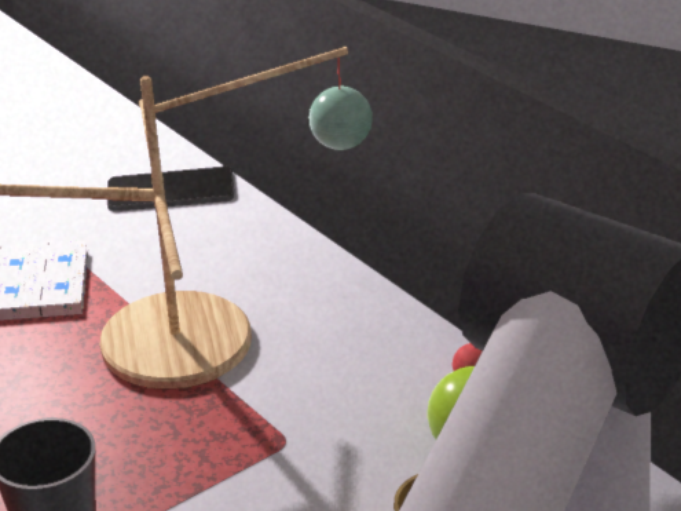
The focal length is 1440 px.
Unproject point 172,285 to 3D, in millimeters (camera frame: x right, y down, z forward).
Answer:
(-159, 29, 1356)

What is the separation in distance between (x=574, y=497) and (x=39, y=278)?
79.6cm

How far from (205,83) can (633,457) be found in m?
1.120

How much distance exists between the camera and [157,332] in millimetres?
1391

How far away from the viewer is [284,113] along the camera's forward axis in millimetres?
1694

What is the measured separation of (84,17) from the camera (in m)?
2.056

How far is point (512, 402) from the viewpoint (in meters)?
0.687

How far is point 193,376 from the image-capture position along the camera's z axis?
1.334 m

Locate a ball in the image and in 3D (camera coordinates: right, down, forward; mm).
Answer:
(340, 117), at (0, -121, 1273)

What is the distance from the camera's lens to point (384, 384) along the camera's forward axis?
133.8 centimetres

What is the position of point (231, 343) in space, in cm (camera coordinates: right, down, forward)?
(-10.4, 8.4, 137.3)

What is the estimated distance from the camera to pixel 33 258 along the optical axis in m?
1.508

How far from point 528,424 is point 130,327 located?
0.778 m

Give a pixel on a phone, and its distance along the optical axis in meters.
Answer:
(178,188), 1.633 meters

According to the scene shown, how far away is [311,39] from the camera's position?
5.207ft
